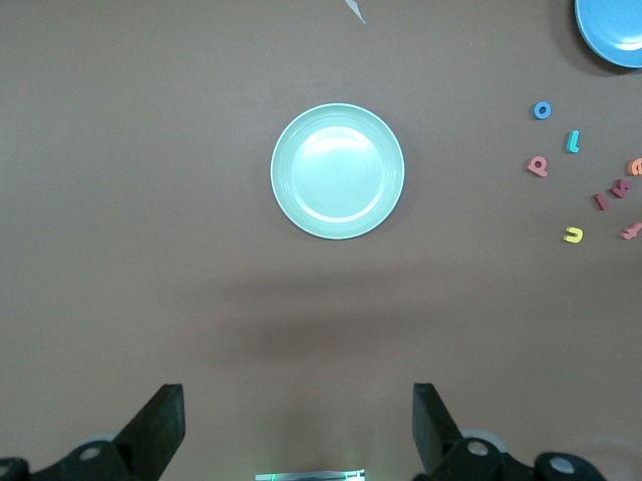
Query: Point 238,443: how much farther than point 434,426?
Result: By about 556 mm.
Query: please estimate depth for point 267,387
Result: 657 mm or so.
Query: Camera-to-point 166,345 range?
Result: Point 166,345 sits about 641 mm away.
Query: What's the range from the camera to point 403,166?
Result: The camera is 573 mm from point 403,166.
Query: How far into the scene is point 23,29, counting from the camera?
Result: Point 23,29 sits about 556 mm away.
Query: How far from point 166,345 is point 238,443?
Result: Estimated: 215 mm.
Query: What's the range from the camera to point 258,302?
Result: Maybe 632 mm.
